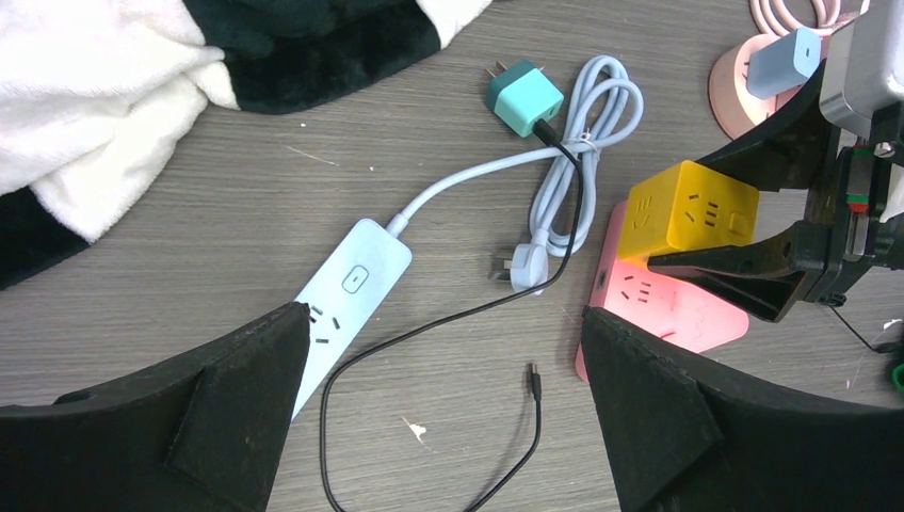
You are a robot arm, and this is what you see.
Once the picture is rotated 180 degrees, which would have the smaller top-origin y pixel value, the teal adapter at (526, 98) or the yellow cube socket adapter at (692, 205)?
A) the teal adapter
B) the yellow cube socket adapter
B

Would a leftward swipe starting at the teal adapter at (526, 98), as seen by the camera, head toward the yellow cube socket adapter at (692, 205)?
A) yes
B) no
B

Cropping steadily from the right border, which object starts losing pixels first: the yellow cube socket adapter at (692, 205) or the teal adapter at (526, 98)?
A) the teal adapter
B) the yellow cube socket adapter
B

